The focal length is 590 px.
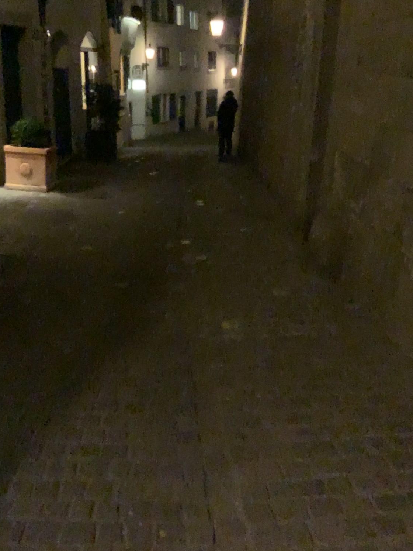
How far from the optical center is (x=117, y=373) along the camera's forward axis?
2.94 metres

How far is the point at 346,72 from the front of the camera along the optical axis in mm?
4362

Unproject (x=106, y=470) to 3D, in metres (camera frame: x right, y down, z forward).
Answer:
(-0.37, 0.72, 2.22)

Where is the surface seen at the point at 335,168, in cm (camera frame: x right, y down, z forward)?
(95, -79, 436)

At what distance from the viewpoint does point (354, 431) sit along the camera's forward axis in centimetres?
251

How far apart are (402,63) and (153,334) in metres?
2.09

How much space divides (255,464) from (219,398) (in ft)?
1.66

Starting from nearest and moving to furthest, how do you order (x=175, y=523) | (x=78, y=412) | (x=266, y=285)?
(x=175, y=523), (x=78, y=412), (x=266, y=285)

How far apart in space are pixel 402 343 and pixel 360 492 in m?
1.27

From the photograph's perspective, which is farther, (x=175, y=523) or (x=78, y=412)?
(x=78, y=412)

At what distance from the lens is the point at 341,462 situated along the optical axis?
7.61 ft

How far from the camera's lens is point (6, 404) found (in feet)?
8.51

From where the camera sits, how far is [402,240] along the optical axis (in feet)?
10.9

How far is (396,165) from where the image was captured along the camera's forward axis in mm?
3361

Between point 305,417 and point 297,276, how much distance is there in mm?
1960

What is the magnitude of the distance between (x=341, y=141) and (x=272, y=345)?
182 centimetres

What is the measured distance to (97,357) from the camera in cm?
310

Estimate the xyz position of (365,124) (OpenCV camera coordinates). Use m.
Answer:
(1.06, -1.00, 3.91)

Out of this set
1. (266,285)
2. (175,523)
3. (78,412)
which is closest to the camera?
(175,523)

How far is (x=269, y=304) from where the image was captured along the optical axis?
3.93 m

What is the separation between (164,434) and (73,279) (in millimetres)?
2055
